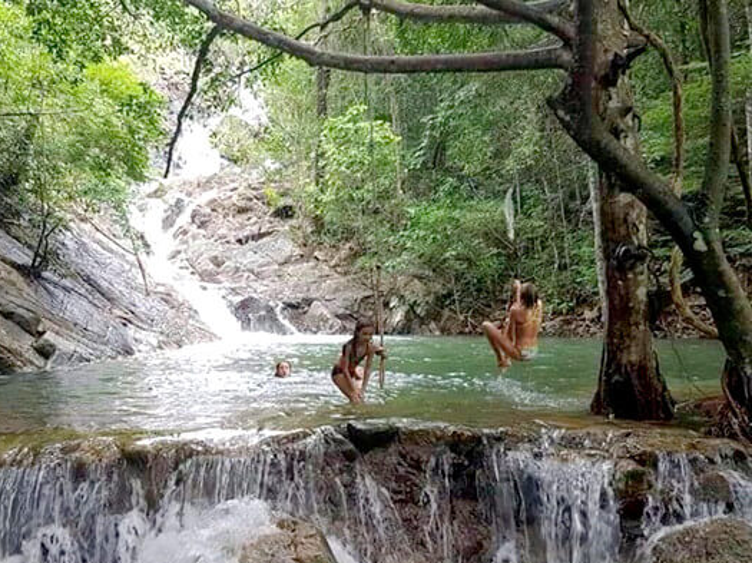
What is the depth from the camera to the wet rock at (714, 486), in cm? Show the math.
Edge pixels: (696, 488), (731, 488)
Actual span across the view ~ 25.8 cm
Span in pixels = 731 - 696 = 35 px
Focal length ~ 670 px
Depth = focal length * actual span / span in pixels = 670 * 25.8 / 35 = 493.9 cm
